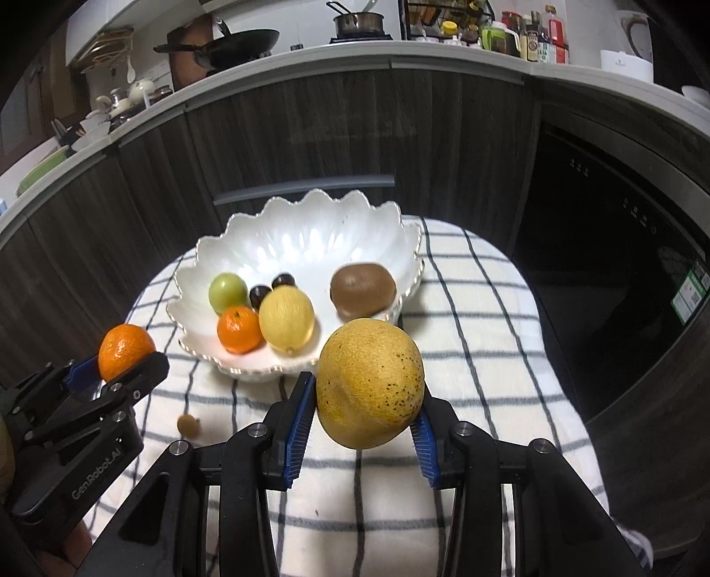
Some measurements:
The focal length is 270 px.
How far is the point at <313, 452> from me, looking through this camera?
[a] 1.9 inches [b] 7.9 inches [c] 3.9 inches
b
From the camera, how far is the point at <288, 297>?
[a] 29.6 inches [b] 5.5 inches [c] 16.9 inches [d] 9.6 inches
d
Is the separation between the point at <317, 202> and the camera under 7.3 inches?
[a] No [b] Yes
a
